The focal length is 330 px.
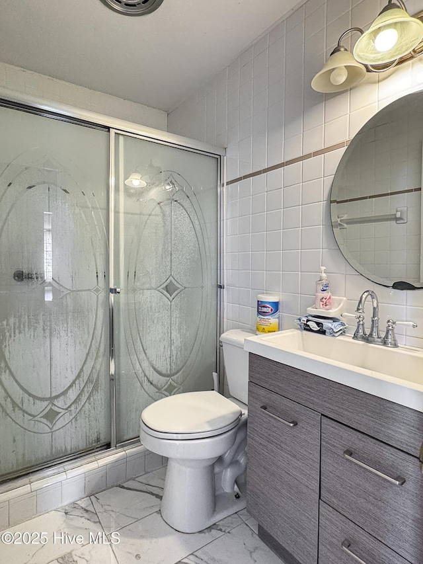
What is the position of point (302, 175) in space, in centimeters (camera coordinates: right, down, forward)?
(43, -51, 159)

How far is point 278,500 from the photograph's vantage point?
46.8 inches

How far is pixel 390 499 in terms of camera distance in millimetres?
853

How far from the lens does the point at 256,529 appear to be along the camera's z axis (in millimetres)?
1437

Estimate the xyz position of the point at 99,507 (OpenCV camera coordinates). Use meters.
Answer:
(-0.53, 1.06, 1.57)

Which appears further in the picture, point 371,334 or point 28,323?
point 28,323

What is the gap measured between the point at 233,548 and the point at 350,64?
1931 millimetres

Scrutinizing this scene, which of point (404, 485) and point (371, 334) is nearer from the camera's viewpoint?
point (404, 485)

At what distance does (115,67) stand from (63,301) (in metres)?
1.48

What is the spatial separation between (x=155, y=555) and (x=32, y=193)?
163cm

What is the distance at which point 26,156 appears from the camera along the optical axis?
1.55 meters

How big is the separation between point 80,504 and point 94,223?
1370 millimetres

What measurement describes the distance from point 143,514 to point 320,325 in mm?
1174

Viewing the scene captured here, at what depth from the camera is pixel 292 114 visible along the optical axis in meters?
1.64

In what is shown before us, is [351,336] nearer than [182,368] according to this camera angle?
Yes

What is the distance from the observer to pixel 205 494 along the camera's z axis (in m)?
1.46

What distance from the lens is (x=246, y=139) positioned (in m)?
1.93

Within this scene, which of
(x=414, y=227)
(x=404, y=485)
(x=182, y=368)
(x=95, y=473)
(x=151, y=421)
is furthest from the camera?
(x=182, y=368)

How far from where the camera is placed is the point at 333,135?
56.9 inches

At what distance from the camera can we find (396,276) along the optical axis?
124cm

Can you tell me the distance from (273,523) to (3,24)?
8.45 ft

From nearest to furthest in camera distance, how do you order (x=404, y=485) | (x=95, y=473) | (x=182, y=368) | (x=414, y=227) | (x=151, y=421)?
(x=404, y=485) < (x=414, y=227) < (x=151, y=421) < (x=95, y=473) < (x=182, y=368)

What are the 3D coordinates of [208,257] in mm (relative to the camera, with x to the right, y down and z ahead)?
(-19, -156, 2131)
